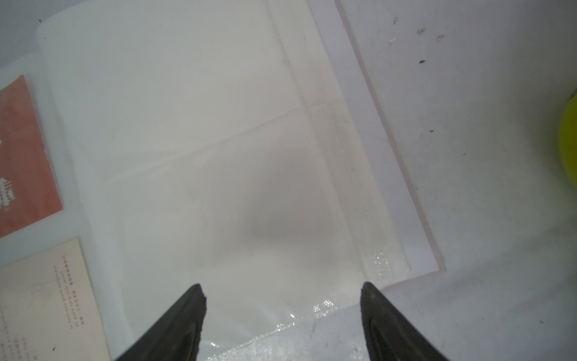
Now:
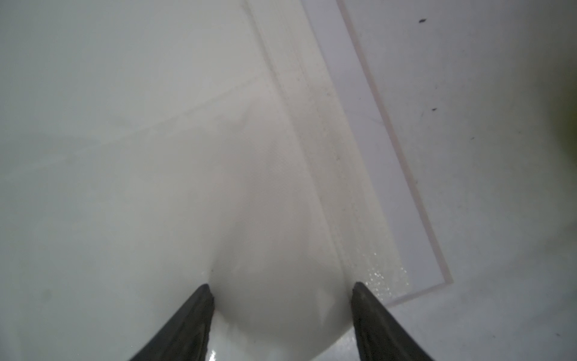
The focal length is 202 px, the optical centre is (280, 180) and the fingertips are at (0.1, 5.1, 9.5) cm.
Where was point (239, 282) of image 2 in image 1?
[272, 264]
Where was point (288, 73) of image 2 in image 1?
[316, 106]
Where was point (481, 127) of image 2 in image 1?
[472, 145]
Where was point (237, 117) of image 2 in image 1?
[276, 139]
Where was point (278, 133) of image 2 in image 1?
[307, 152]
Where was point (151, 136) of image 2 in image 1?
[211, 152]
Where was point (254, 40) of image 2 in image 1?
[291, 83]
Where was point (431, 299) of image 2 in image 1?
[428, 284]
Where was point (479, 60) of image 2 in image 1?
[469, 91]
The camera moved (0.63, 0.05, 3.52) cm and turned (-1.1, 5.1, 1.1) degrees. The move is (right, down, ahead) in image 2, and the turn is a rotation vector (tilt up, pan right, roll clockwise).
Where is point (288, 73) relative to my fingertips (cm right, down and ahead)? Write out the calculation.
Match in image 1: (316, 106)
Lens distortion: small
Corrected for the turn = (316, 106) rotated by (1.1, -5.1, -1.1) degrees = (296, 102)
Parallax in y = 102 - 73 = 29 px
Pixels from centre = 102 - 180 = -78 px
Depth = (focal length * move down - pixels from centre * move ahead) / parallax = (202 * 0.05 - (-78) * 3.52) / 29 = (10.1 - (-274.56)) / 29 = 284.66 / 29 = 9.8 cm
Right of the camera ~ 0.4 cm
Down from the camera ~ -4.9 cm
Offset = (right, down, depth) - fingertips = (0.4, -4.9, 9.8) - (0.1, 5.1, 9.5) = (0.3, -10.0, 0.3) cm
Would closing now pinch that exact spot? no
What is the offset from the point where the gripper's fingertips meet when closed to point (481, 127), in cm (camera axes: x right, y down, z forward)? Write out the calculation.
Match in image 1: (472, 145)
Lens distortion: small
Corrected for the turn = (472, 145) rotated by (1.1, -5.1, -1.1) degrees = (440, 140)
Parallax in x = 440 - 481 = -41 px
Pixels from centre = 440 - 280 = 160 px
Depth = (focal length * move right - pixels from centre * move ahead) / parallax = (202 * 0.63 - 160 * 3.52) / (-41) = (127.26 - 563.2) / (-41) = -435.94 / (-41) = 10.6 cm
Right of the camera ~ 10.6 cm
Down from the camera ~ -2.6 cm
Offset = (right, down, depth) - fingertips = (10.6, -2.6, 10.6) - (0.1, 5.1, 9.5) = (10.5, -7.7, 1.1) cm
Would closing now pinch that exact spot? no
